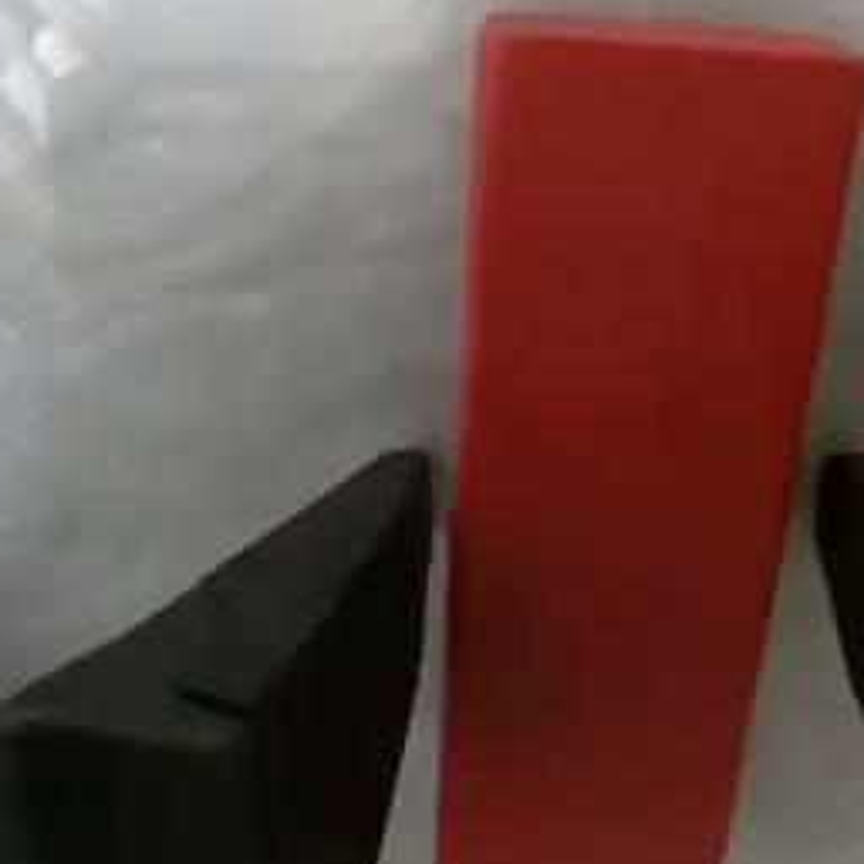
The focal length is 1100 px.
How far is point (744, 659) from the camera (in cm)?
10.3
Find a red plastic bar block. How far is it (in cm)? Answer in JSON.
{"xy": [669, 133], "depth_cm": 8.5}
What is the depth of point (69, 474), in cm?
12.0
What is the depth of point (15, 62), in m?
0.10
